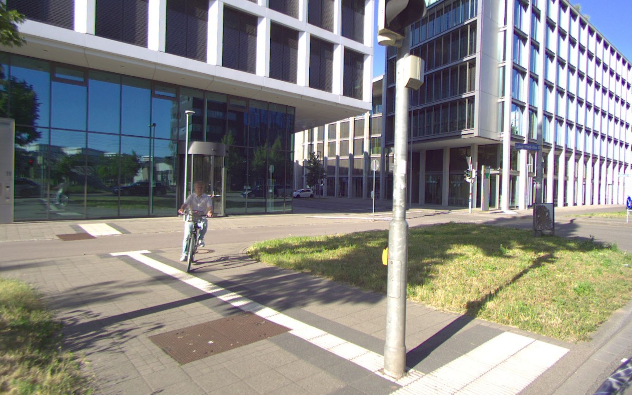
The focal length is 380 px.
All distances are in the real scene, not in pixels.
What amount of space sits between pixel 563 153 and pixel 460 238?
45.6 metres

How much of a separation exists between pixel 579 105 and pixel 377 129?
29148 mm

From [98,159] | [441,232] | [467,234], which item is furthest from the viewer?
[98,159]

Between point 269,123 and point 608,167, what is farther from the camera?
point 608,167

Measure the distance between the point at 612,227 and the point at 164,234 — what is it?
18.5 metres

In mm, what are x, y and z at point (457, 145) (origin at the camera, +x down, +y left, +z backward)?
(-6100, -17354, -46931)

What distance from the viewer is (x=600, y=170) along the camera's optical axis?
57.2 m

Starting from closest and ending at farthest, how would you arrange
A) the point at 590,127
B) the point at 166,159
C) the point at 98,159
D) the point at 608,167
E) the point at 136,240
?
1. the point at 136,240
2. the point at 98,159
3. the point at 166,159
4. the point at 590,127
5. the point at 608,167

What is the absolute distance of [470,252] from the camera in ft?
29.5

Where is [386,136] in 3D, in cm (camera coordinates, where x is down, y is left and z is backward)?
(-738, -888, -4797)

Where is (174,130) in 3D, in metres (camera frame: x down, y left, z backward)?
(-3.18, 6.96, -18.65)

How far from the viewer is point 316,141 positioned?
7568cm

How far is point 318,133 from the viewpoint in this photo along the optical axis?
261 ft

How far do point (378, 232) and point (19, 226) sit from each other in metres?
12.4

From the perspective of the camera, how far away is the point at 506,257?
26.9ft

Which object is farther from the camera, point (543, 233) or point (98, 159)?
point (98, 159)

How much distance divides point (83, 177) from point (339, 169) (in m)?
53.8

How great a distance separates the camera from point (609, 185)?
2632 inches

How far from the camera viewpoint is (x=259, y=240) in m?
11.4

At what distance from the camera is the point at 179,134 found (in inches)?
745

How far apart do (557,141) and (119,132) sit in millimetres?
47065

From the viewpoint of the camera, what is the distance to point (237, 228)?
47.8 feet
